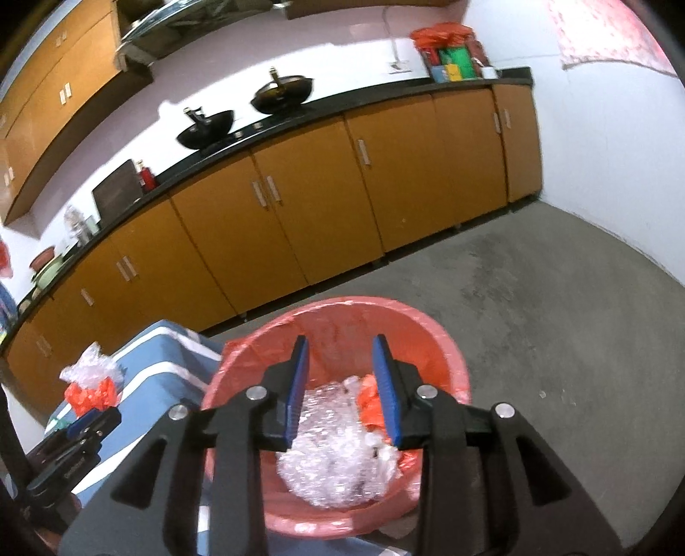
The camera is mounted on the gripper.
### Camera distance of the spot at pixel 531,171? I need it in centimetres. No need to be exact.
112

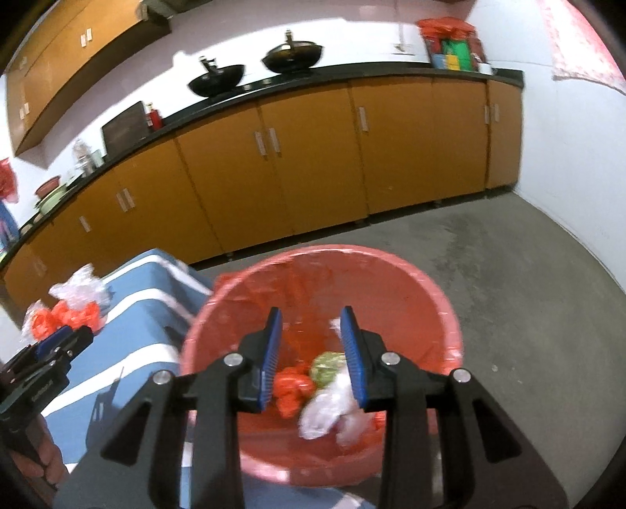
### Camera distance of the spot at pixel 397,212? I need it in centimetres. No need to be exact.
124

